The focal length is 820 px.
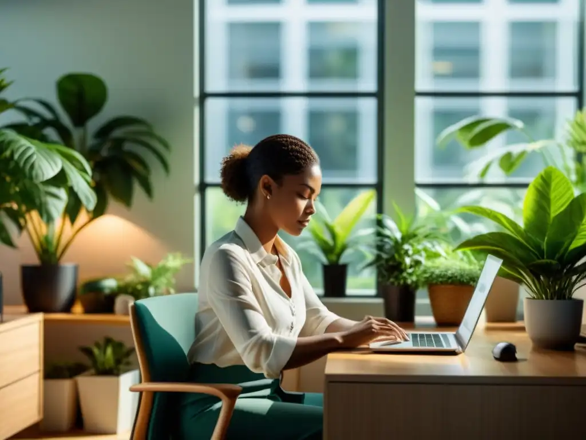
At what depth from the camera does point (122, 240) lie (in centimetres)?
507

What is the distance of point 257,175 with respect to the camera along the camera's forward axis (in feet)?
7.71

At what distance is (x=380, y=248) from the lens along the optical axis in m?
4.16

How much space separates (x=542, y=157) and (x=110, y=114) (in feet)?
8.90

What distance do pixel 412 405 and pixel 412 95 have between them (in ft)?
11.0

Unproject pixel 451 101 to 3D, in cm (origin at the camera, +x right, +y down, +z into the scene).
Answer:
(100, -75, 518)

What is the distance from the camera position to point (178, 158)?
505 centimetres

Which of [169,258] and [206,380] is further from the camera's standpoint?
[169,258]

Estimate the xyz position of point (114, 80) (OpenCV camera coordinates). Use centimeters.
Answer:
(-110, -86, 505)

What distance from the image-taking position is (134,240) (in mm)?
5066

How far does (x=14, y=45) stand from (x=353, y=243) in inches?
96.6

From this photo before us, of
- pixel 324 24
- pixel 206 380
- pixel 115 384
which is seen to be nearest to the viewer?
pixel 206 380

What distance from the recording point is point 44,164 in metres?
3.62

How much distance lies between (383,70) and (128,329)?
223 cm

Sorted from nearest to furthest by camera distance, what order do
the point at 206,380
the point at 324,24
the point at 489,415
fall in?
the point at 489,415
the point at 206,380
the point at 324,24

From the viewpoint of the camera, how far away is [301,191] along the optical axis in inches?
91.0

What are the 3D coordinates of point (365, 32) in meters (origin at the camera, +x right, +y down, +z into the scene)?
(0.46, -1.19, 5.18)

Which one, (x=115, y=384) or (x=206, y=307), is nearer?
(x=206, y=307)

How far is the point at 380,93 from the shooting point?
5.14 metres

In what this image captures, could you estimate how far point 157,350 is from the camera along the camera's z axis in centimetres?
226

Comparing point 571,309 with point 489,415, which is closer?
point 489,415

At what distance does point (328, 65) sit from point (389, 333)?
129 inches

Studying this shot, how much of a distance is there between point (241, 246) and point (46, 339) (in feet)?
9.81
